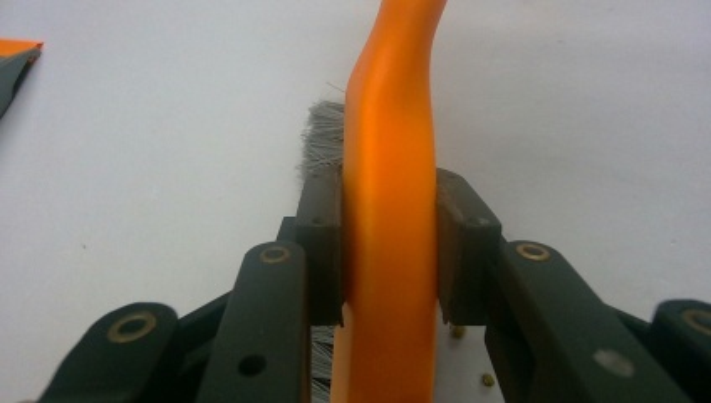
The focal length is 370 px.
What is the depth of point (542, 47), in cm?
14.4
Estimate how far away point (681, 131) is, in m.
0.12
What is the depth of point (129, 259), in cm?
17.0
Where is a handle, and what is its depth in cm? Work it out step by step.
Location: (389, 168)
Edges: (342, 199), (434, 203)
Size in the image = √((434 - 342)² + (203 - 199)²) = 92 px
Physical size ≈ 2.2 cm
Depth = focal length × physical size / size in the image = 370 × 2.2 / 92 = 8.8 cm
